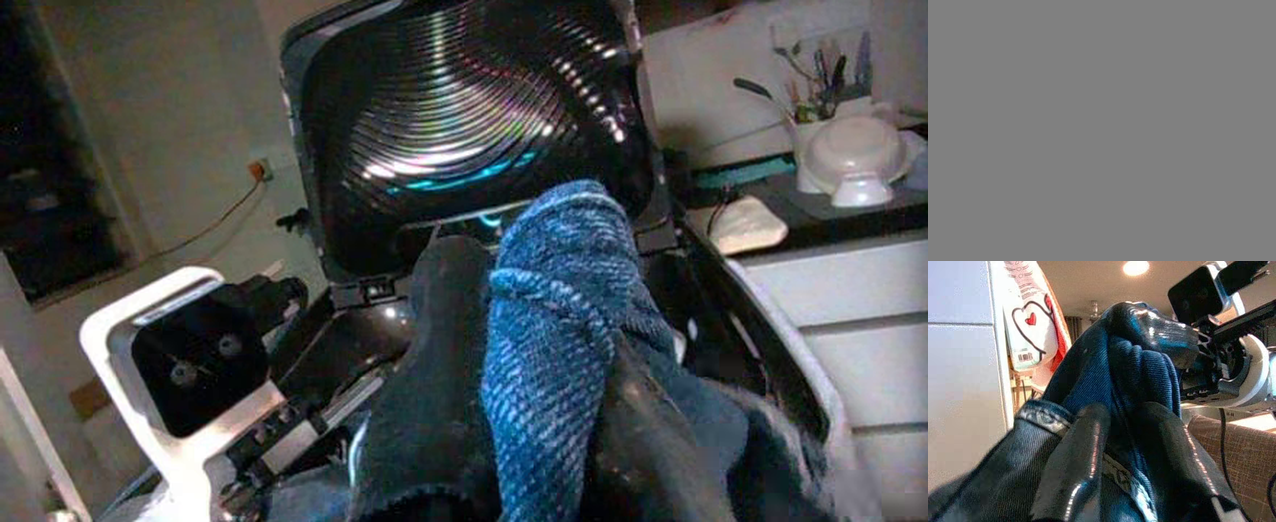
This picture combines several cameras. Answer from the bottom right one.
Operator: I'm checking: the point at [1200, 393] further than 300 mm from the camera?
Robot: No
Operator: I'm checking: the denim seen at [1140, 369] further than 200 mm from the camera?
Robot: No
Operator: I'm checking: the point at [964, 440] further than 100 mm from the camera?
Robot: Yes
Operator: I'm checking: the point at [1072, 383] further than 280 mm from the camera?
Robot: No
